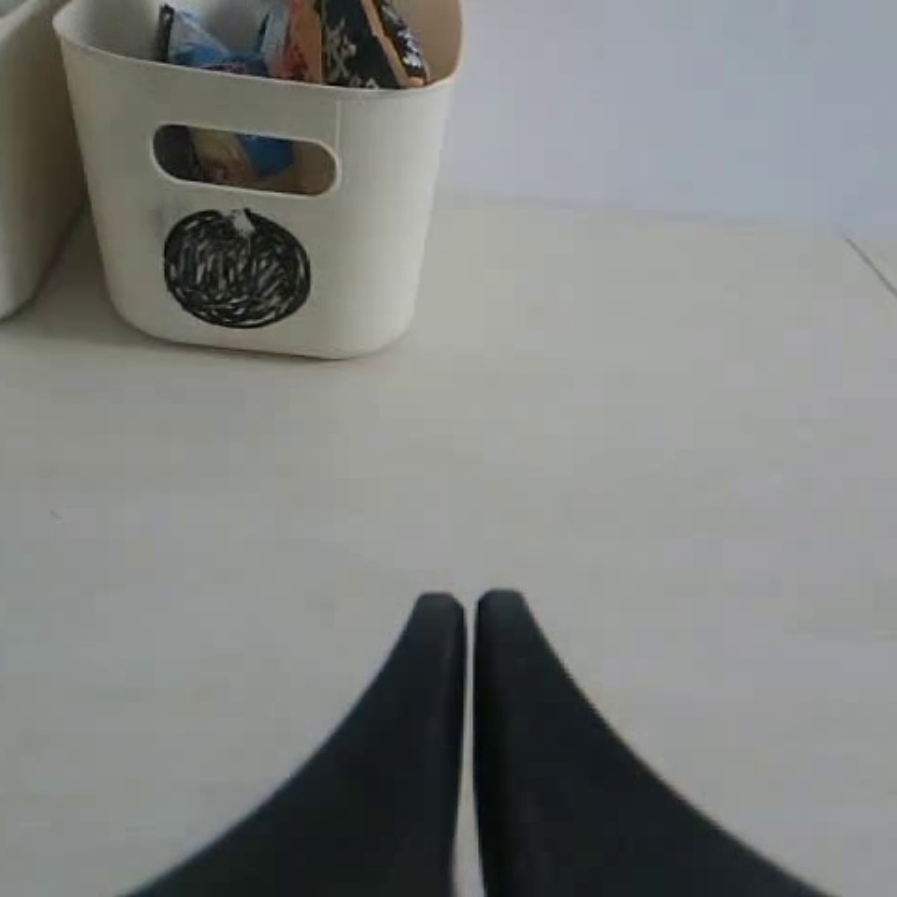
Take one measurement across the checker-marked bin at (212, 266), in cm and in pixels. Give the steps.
True span ≈ 15.6 cm
Edge pixels: (88, 179), (434, 179)
Apparent span = 434 − 88 = 346 px
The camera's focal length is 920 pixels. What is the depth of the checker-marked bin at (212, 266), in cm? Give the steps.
Depth = focal length × true span / apparent span = 920 × 15.6 / 346 = 41.5 cm
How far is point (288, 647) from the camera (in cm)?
32.8
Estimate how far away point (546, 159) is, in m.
0.654
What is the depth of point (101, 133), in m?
0.398
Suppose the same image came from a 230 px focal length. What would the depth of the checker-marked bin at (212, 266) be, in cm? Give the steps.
Depth = focal length × true span / apparent span = 230 × 15.6 / 346 = 10.4 cm
